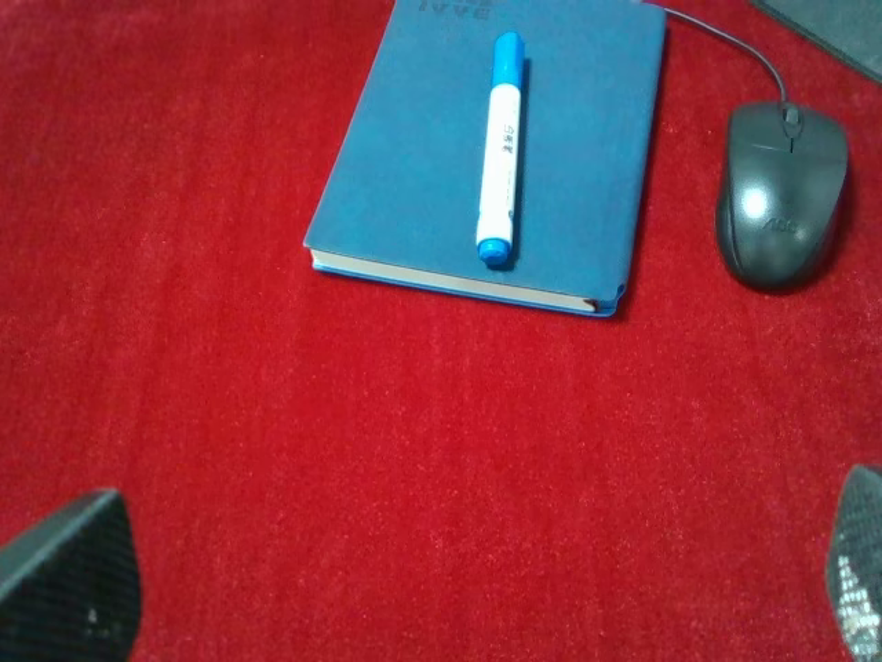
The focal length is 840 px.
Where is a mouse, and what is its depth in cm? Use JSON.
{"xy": [786, 166], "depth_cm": 39.6}
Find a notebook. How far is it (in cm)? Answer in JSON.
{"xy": [396, 213], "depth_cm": 41.5}
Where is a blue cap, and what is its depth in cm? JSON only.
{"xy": [510, 44], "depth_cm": 44.9}
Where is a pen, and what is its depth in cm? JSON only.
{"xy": [494, 237], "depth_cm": 38.7}
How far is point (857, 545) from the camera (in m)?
0.11
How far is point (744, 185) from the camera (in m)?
0.40
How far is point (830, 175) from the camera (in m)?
0.39
